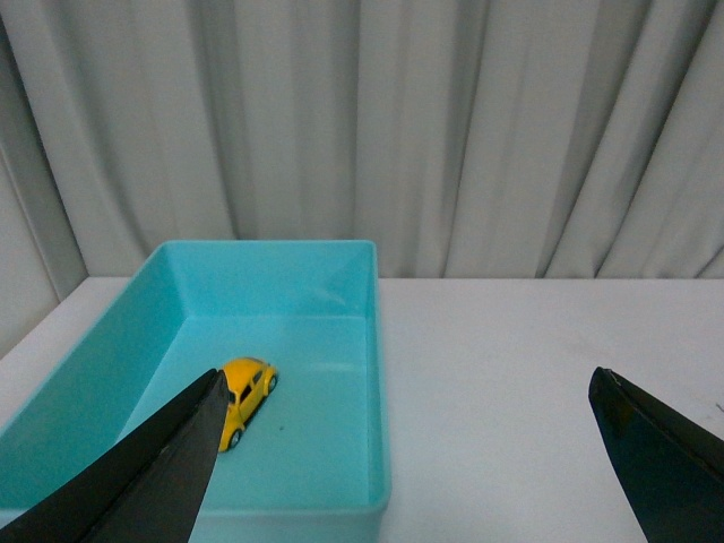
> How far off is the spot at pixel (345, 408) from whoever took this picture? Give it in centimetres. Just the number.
42.7
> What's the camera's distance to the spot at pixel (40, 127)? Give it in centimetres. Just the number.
48.0
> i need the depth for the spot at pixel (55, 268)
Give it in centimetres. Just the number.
55.2
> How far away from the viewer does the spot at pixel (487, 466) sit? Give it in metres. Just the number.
0.381
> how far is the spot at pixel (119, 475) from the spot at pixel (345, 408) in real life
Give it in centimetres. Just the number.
37.2
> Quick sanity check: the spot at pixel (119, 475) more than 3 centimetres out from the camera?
Yes.
